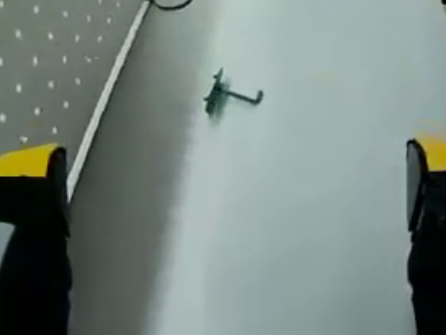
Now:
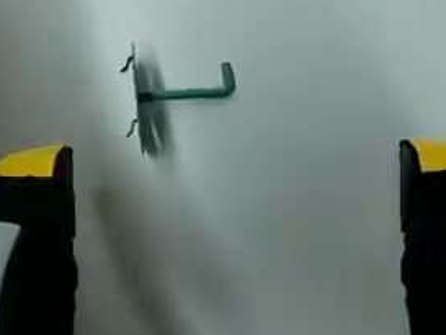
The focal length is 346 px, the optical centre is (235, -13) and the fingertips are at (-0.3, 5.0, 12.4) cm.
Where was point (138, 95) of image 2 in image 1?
[214, 87]
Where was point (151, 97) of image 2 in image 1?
[220, 90]
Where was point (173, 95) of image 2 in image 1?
[231, 93]
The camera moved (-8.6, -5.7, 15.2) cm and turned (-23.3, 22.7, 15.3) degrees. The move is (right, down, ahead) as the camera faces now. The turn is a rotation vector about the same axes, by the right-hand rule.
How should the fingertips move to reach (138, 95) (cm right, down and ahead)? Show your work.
Same point in image 1: (214, 87)
Lens distortion: noticeable, but triangulation still works here
Without the rotation = (214, 87) rotated by (23.3, -22.7, -15.3) degrees = (79, -32)
Disparity in y = -32 − 95 = -127 px
Pixels from centre = -32 − (-13) = -19 px
Depth = (focal length × move down − pixels from centre × move ahead) ÷ disparity = (346 × (-5.7) − (-19) × 15.2) ÷ (-127) = (-1972.2 − (-288.8)) ÷ (-127) = -1683.4 ÷ (-127) = 13.3 cm
Right of the camera ≈ -4.0 cm
Down from the camera ≈ 4.4 cm
From the fingertips = (right, down, depth) − fingertips = (-4.0, 4.4, 13.3) − (-0.3, 5.0, 12.4) = (-3.7, -0.6, 0.9) cm
Is that point where the fingertips would close? maybe
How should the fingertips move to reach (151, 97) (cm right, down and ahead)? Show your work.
Same point in image 1: (220, 90)
Lens distortion: small
Without the rotation = (220, 90) rotated by (23.3, -22.7, -15.3) degrees = (87, -32)
Disparity in y = -32 − 97 = -129 px
Pixels from centre = -32 − (-13) = -19 px
Depth = (focal length × move down − pixels from centre × move ahead) ÷ disparity = (346 × (-5.7) − (-19) × 15.2) ÷ (-129) = (-1972.2 − (-288.8)) ÷ (-129) = -1683.4 ÷ (-129) = 13.0 cm
Right of the camera ≈ -3.4 cm
Down from the camera ≈ 4.3 cm
From the fingertips = (right, down, depth) − fingertips = (-3.4, 4.3, 13.0) − (-0.3, 5.0, 12.4) = (-3.1, -0.7, 0.6) cm
Is that point where the fingertips would close? maybe
